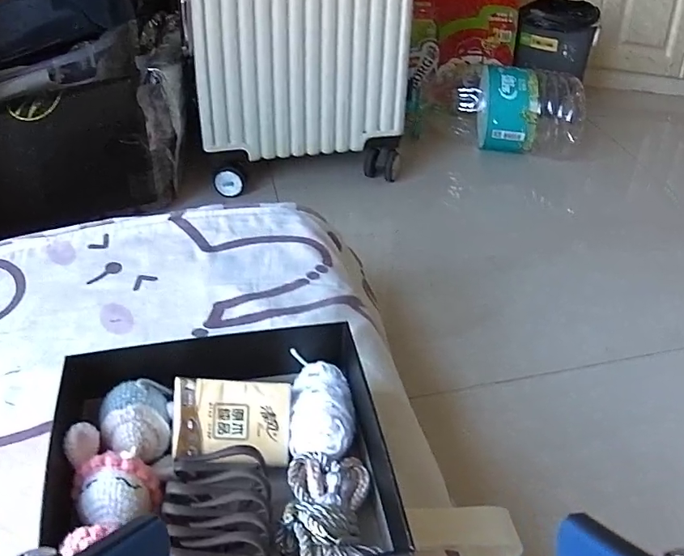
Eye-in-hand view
Q: What's the camera depth reading for pixel (x=365, y=207)? Tell me briefly.
A: 39.0 in.
Q: hey which is further back, pixel (x=0, y=275) or pixel (x=464, y=281)
Answer in a sentence.
A: Pixel (x=464, y=281) lies farther out.
Q: Can you tell how far pixel (x=503, y=51) is from the camera? Tell me briefly.
A: Depth: 49.0 in.
Q: What's the as-the-crow-flies distance from pixel (x=503, y=51) to pixel (x=0, y=275)? Answer in a sentence.
A: I get 43.3 in.
